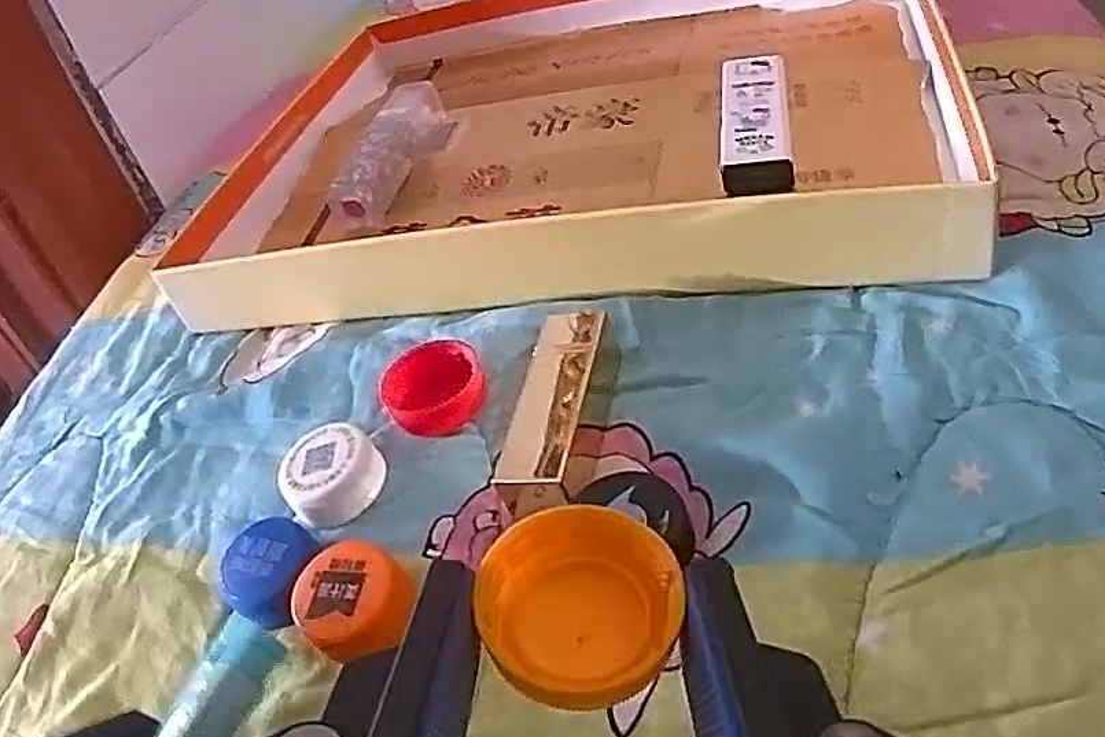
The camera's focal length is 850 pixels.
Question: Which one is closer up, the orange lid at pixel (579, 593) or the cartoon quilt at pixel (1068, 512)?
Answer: The orange lid, it seems.

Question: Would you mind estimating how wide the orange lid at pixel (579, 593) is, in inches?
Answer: Around 1.2 in, I'd say.

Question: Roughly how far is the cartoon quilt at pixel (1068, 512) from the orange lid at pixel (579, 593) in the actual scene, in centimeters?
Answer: Approximately 11.9 cm.

